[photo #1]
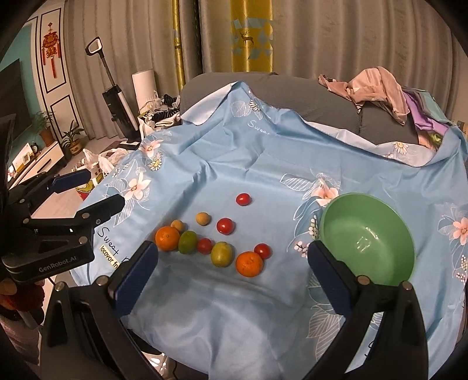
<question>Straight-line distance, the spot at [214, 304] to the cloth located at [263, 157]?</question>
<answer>roughly 15.1 inches</answer>
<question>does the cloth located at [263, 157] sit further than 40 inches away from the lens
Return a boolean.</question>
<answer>False</answer>
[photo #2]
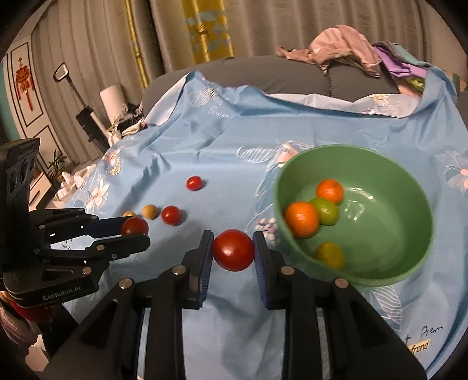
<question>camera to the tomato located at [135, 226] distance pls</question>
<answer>5.6 inches or so.</answer>
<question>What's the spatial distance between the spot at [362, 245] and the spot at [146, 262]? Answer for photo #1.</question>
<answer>About 14.4 inches.</answer>
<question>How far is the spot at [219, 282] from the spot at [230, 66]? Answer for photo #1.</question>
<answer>Best guess: 45.6 inches.</answer>
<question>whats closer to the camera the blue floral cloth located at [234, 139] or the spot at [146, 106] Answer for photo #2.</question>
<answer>That's the blue floral cloth located at [234, 139].</answer>
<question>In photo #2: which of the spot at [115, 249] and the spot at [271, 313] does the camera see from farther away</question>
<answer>The spot at [271, 313] is the farther one.</answer>
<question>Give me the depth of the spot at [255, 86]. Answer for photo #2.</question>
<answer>I'd say 19.3 inches.</answer>
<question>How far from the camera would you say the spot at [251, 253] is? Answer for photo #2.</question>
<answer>The spot at [251, 253] sits about 4.1 inches away.</answer>
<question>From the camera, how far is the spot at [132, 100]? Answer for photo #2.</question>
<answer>Roughly 42.1 inches from the viewpoint.</answer>
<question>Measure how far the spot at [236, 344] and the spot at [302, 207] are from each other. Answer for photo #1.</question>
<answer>About 11.5 inches.</answer>
